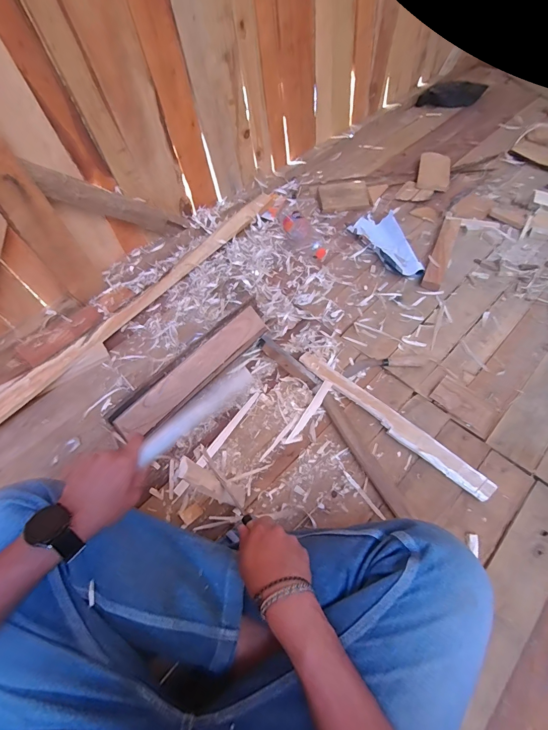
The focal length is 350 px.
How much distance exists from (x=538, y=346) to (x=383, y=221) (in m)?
0.528

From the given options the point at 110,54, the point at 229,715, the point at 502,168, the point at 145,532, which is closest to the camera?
the point at 229,715

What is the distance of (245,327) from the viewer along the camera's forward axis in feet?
2.587

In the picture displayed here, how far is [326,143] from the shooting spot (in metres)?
1.252

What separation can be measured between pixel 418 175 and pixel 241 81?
0.605m

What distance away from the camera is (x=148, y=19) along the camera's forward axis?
69.6cm

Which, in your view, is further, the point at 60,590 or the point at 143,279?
the point at 143,279

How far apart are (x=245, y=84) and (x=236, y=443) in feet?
3.077

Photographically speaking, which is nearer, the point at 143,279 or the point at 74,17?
the point at 74,17

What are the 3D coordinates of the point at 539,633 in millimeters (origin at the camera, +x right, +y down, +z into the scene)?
(410, 415, 533)

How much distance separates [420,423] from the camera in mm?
713

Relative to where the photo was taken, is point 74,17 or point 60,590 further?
point 74,17

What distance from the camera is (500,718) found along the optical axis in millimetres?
478

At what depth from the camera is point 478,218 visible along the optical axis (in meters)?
1.021

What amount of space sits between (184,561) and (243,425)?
0.287 metres

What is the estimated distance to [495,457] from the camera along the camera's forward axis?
0.672 m

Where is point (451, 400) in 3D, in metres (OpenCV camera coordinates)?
(0.378, 0.077, 0.737)

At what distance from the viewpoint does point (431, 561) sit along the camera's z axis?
1.232ft

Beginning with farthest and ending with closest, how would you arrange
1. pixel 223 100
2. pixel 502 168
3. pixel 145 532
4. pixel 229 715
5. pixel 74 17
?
pixel 502 168, pixel 223 100, pixel 74 17, pixel 145 532, pixel 229 715

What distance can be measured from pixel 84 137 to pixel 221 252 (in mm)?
390

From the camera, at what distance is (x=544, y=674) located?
506mm

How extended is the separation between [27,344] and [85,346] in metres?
0.132

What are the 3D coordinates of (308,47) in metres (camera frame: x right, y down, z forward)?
(0.100, -0.917, 0.996)
